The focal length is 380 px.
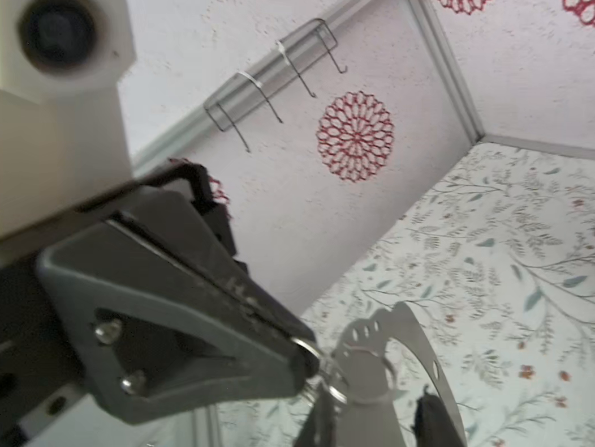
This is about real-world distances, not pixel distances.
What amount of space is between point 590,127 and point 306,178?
511mm

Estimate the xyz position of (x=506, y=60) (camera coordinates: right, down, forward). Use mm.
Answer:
(372, -272, 601)

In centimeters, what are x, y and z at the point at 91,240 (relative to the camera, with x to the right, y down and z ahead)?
(-6.0, 0.4, 13.2)

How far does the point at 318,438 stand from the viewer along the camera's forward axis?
8.0cm

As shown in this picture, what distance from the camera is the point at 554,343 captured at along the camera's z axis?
0.385 meters

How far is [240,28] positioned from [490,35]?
1.417 ft

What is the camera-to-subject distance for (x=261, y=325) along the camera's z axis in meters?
0.113

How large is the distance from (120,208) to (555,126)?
70.7 cm

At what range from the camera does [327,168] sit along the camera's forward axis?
0.758m

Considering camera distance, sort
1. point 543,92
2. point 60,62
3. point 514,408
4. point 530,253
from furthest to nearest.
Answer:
1. point 543,92
2. point 530,253
3. point 514,408
4. point 60,62

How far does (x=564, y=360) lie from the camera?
14.45 inches

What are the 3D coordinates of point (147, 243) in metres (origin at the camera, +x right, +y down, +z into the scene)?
(-0.045, 0.005, 0.133)

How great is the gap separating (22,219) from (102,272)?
4.2cm

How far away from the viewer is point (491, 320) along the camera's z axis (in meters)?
0.462

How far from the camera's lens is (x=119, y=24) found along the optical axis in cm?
12.1

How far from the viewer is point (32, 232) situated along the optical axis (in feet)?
0.461

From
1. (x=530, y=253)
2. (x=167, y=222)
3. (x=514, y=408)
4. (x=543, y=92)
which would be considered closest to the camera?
(x=167, y=222)

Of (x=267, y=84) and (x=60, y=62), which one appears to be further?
(x=267, y=84)

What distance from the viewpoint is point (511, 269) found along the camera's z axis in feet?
1.603

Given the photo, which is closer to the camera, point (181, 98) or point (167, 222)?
point (167, 222)

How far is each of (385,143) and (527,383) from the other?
513 mm

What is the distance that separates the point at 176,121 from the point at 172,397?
589mm

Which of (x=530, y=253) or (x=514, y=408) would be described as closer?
(x=514, y=408)
